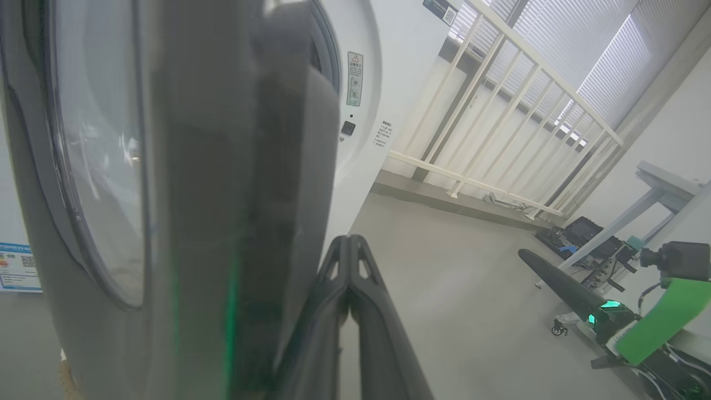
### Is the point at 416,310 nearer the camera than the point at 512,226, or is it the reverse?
The point at 416,310

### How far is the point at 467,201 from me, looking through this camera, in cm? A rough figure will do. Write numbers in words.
One hundred eighty centimetres

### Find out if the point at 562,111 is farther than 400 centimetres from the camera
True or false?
False

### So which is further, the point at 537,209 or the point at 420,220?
The point at 537,209

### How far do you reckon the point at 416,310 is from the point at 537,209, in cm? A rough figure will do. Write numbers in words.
One hundred seventy-three centimetres

